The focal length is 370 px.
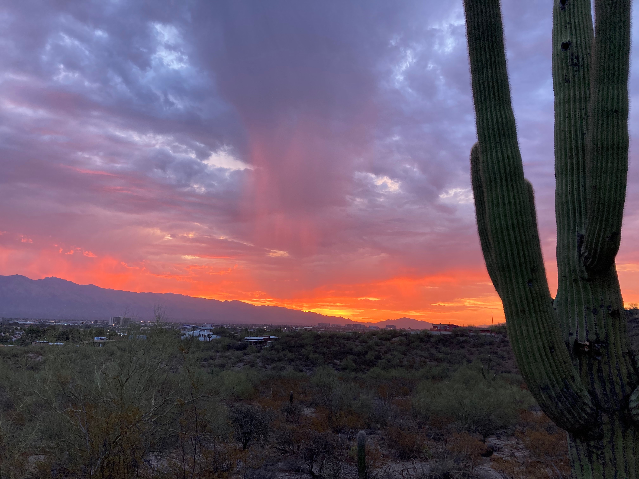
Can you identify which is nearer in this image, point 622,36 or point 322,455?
point 622,36

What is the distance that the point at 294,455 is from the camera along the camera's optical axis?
9500 millimetres

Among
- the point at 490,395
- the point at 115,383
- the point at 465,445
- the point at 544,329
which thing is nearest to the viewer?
the point at 544,329

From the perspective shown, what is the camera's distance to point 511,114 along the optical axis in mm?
3971

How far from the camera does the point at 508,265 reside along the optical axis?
142 inches

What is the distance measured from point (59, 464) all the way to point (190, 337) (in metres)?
10.3

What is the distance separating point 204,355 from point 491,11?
2138 centimetres

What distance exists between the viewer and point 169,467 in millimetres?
6508

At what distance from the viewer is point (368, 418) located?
498 inches

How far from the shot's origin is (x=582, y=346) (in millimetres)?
3617

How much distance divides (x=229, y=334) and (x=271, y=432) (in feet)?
92.7

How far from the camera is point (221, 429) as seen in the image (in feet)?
32.8

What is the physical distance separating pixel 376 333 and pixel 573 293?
3535 cm

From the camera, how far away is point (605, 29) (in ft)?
13.0

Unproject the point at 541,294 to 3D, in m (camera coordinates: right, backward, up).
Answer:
(2.10, -3.48, -0.52)

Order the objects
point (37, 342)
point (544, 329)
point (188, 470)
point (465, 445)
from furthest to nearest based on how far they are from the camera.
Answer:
point (37, 342)
point (465, 445)
point (188, 470)
point (544, 329)

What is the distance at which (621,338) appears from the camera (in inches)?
143

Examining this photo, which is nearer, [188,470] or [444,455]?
[188,470]

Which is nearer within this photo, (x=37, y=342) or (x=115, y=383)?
(x=115, y=383)

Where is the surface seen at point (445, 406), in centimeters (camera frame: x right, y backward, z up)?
(439, -1288, -584)

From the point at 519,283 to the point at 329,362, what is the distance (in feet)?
78.4

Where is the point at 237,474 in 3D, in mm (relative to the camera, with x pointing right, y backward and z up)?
(-1875, -8398, -5375)

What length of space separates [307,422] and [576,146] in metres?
10.5
